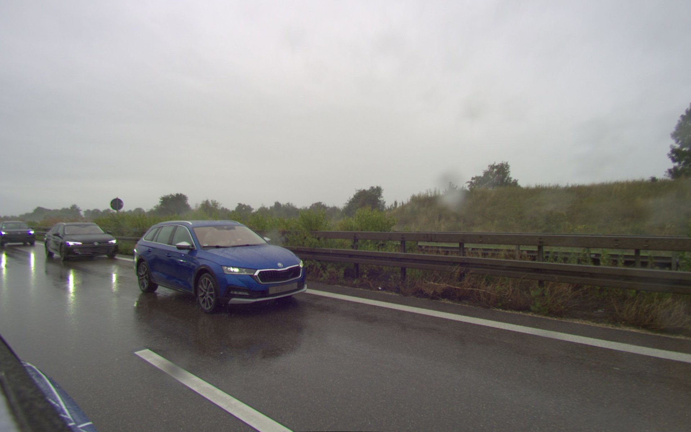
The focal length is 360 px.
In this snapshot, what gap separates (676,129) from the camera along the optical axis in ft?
128

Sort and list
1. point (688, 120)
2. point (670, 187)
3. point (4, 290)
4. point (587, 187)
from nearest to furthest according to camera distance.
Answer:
point (4, 290) < point (670, 187) < point (587, 187) < point (688, 120)

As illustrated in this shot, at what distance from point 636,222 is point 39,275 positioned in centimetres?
3277

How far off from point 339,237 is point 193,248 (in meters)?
3.60

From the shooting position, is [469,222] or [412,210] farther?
[412,210]

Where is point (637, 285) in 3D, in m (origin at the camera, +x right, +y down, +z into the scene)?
(4.14, 0.95, 5.00)

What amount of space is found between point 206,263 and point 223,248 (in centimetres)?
53

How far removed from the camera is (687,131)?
37.2 metres

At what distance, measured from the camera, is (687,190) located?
26.8 meters

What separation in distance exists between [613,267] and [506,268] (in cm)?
170

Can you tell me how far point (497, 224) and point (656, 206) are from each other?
10608 millimetres

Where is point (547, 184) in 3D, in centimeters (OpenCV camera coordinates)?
(1996, -282, 3456)

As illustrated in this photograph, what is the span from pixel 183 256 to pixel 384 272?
456 centimetres

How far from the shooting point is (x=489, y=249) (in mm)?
9055

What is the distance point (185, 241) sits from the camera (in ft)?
21.1

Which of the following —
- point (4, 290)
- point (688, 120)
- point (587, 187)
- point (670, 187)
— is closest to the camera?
point (4, 290)

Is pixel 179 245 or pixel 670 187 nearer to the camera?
pixel 179 245

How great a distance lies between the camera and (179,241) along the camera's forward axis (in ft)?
24.3

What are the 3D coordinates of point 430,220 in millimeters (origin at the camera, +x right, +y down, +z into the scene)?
(9039, 558, 36003)

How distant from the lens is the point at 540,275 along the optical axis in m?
5.84

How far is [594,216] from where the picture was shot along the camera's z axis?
27162 millimetres

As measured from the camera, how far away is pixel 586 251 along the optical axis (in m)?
7.30
